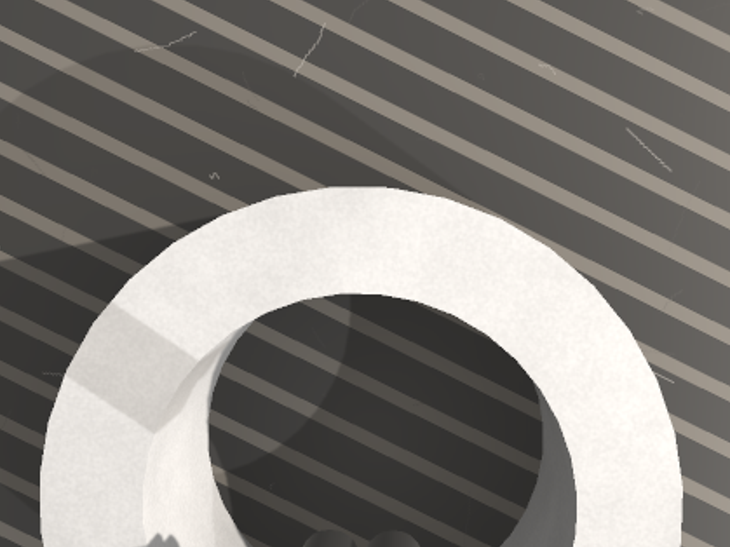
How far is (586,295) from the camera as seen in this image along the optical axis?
0.513ft

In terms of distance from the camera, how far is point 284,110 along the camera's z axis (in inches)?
8.08

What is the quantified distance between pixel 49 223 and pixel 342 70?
0.074 meters

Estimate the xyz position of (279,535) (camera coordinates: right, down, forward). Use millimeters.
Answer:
(-19, 60, 214)

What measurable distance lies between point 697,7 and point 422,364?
3.87 inches

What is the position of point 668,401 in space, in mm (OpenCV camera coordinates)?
(68, 29, 205)

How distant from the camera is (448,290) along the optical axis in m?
0.158

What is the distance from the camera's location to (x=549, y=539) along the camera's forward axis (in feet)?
0.591

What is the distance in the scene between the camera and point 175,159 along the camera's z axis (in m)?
0.208

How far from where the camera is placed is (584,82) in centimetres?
20.0

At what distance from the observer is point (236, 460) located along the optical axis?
0.213 metres

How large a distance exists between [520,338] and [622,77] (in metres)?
0.074

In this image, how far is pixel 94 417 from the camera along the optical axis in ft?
0.538

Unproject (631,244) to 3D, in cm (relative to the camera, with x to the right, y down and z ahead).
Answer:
(5.9, -0.6, 20.2)

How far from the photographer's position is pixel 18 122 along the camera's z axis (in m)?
0.210
